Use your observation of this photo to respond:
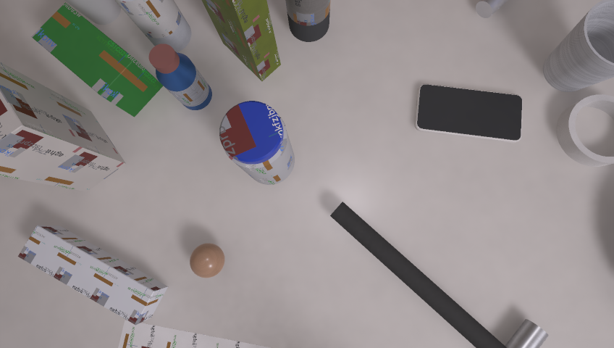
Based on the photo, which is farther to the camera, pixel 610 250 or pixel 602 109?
pixel 602 109

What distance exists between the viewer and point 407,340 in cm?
42.7

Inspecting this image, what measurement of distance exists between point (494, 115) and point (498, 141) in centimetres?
3.5

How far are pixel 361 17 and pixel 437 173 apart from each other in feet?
0.84

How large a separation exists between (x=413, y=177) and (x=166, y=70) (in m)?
0.34

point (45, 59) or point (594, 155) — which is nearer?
point (594, 155)

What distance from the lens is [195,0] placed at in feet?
1.71

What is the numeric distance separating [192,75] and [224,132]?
0.13 meters

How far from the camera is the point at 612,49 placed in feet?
1.45

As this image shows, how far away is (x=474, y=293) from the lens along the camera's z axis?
43.4 centimetres

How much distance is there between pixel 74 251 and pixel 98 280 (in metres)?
0.05

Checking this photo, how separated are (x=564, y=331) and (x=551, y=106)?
293mm

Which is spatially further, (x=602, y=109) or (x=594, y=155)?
(x=602, y=109)

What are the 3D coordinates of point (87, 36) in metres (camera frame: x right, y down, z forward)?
(-0.275, -0.172, 0.428)

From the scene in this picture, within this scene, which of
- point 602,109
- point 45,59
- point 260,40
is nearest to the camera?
point 260,40

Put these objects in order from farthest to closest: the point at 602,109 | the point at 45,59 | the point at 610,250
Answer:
the point at 45,59 > the point at 602,109 > the point at 610,250

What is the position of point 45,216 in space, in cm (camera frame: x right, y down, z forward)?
(-36.0, 5.8, 47.0)

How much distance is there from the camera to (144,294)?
40.9 cm

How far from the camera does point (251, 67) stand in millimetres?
478

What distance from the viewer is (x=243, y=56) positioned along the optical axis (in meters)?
0.47

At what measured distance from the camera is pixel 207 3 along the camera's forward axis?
1.326ft

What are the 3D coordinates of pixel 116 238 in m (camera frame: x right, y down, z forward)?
(-0.257, 0.087, 0.462)

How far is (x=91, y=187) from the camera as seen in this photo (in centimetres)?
47.2
